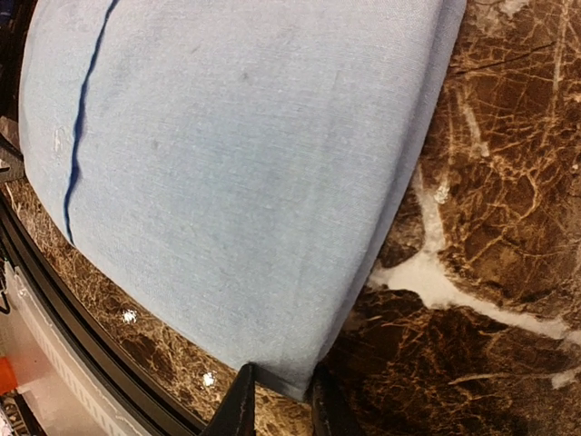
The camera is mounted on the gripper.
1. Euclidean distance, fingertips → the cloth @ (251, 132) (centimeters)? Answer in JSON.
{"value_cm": 7.7}
